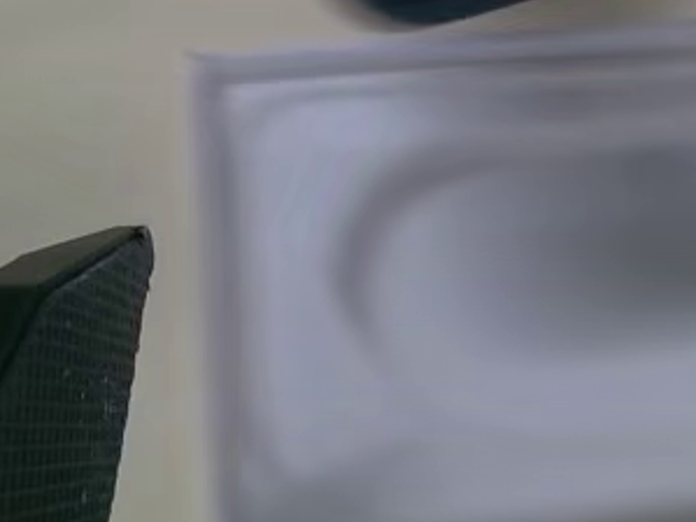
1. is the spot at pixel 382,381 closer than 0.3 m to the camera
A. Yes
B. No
A
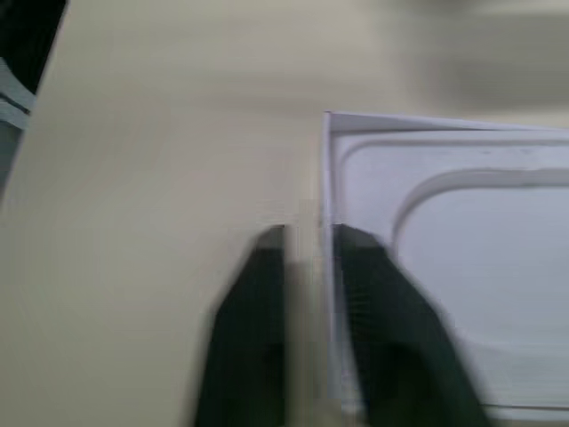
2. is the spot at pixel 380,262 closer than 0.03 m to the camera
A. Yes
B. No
B
